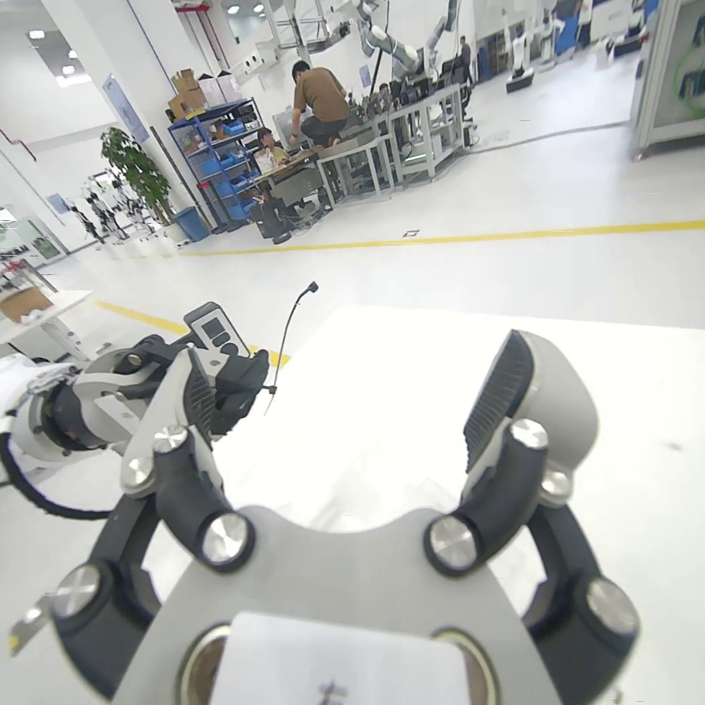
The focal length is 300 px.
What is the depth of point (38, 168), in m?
5.114
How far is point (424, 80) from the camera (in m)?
3.365
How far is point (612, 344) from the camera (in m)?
0.385
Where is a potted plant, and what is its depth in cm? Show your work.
Position in the image: (121, 150)
Edge pixels: (130, 184), (154, 163)
Size in pixels = √((154 - 130)² + (184 - 163)²) = 32 px
Real size ≈ 51.2 cm
Depth = focal length · real size / size in pixels = 300 · 51.2 / 32 = 480.0 cm
